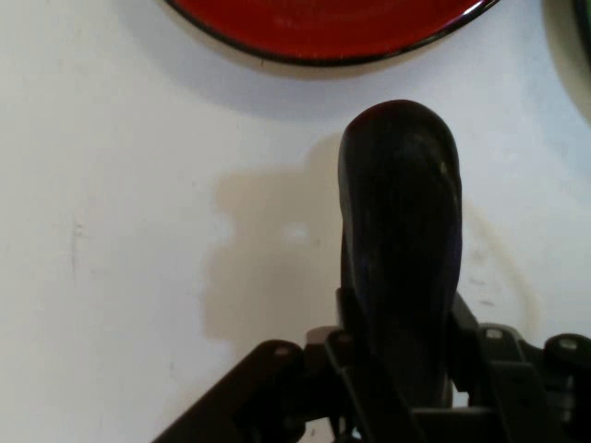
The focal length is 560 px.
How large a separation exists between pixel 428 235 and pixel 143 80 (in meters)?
0.228

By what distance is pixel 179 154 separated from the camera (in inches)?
12.86

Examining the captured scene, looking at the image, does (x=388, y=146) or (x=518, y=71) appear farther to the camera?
(x=518, y=71)

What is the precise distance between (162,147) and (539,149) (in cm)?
20.8

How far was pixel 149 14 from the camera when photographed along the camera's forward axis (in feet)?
1.057

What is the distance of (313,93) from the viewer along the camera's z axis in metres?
0.311

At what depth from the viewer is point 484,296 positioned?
12.00 inches

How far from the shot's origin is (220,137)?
1.055 feet

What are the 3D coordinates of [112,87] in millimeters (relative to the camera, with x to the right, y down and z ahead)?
(-108, -79, 330)

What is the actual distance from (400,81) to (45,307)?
9.95 inches

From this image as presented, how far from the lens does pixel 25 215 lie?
0.346m

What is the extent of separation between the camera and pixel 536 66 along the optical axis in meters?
0.293

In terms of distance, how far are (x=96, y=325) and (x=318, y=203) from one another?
157mm

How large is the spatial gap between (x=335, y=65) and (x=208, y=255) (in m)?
0.130

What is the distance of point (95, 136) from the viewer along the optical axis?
334mm

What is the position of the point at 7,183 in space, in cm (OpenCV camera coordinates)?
(-17.7, -2.3, 34.6)

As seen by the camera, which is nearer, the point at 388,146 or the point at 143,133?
the point at 388,146

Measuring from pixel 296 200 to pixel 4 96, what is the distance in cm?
19.0

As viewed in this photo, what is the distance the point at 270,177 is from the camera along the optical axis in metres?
0.319

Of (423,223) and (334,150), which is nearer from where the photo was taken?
(423,223)

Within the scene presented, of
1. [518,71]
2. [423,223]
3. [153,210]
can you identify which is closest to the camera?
[423,223]

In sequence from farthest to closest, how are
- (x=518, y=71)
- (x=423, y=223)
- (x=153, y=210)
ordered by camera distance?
1. (x=153, y=210)
2. (x=518, y=71)
3. (x=423, y=223)

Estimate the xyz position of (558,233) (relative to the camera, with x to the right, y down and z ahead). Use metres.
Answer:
(0.137, 0.007, 0.296)
